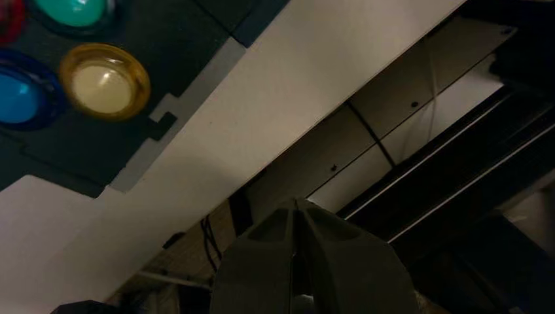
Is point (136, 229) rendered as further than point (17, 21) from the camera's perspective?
Yes

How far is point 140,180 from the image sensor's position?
260 mm

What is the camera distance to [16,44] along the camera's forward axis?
0.593ft

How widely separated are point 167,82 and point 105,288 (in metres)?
0.258

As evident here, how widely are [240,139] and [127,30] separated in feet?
0.402

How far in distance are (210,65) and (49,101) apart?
0.388ft

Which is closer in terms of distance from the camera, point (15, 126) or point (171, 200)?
point (15, 126)

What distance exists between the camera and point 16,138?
210mm

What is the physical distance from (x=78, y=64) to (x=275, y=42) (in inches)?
5.63

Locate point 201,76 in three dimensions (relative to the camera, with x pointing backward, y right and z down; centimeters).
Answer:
(-22.4, -6.0, -6.4)

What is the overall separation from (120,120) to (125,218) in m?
0.108

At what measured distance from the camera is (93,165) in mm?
239

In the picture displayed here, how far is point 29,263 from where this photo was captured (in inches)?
10.83

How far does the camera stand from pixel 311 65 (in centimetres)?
24.4

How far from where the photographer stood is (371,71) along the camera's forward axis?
263 mm

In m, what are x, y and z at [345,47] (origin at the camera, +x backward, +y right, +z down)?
(-0.243, 0.059, -0.095)

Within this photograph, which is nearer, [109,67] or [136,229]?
[109,67]

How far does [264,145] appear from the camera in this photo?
0.906 feet

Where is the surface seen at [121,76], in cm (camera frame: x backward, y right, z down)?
(-20.4, -11.2, -5.9)

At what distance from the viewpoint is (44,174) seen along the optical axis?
231mm

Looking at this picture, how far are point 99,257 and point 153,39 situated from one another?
0.233 meters
